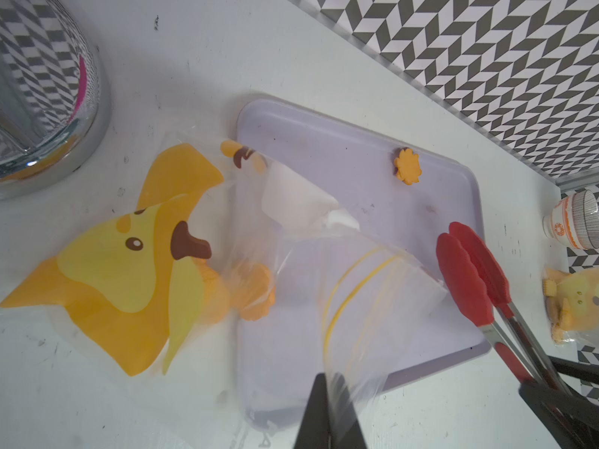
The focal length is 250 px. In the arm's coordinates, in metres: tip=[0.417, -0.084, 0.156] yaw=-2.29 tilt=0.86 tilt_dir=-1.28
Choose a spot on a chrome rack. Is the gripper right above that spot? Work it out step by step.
Chrome rack: pixel (15, 116)
Going straight down, the gripper lands at: (227, 334)
Offset right in the image ≈ -0.134 m
Offset up in the image ≈ 0.124 m
Image right, in the arm's axes = (cos(yaw), sin(yaw)) = (cos(-2.29), sin(-2.29)) = (-0.659, -0.752)
Image up, in the arm's axes = (-sin(yaw), cos(yaw)) = (0.752, -0.659)
Move = offset right * image right + offset up * image up = -0.134 * (-0.659, -0.752) + 0.124 * (0.752, -0.659) = (0.182, 0.019) m
New position = tip + move = (0.417, -0.084) + (0.182, 0.019) = (0.599, -0.065) m
Distance to move = sqrt(0.182^2 + 0.019^2) = 0.183 m
Lined up (within 0.02 m)? 0.183 >= 0.02, so no
